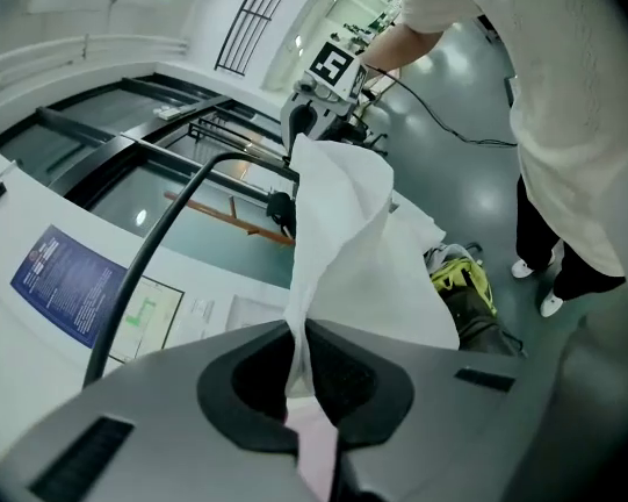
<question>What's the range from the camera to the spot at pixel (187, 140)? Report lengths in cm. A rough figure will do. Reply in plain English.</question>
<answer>The spot at pixel (187, 140) sits 139 centimeters from the camera.</answer>
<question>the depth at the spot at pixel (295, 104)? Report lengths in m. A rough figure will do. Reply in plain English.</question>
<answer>The range from the camera to the spot at pixel (295, 104) is 0.24 meters.</answer>
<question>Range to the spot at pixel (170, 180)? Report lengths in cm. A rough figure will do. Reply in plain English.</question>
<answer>The range from the camera to the spot at pixel (170, 180) is 112 centimeters.</answer>
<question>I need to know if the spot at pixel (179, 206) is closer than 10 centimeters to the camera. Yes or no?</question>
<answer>no</answer>
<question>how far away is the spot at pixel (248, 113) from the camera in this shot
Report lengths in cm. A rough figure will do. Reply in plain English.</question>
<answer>In this image, the depth of the spot at pixel (248, 113) is roughly 274 centimeters.</answer>
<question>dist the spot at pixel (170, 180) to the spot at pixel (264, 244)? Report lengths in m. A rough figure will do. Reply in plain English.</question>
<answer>The segment joining the spot at pixel (170, 180) and the spot at pixel (264, 244) has a length of 0.99 meters.</answer>
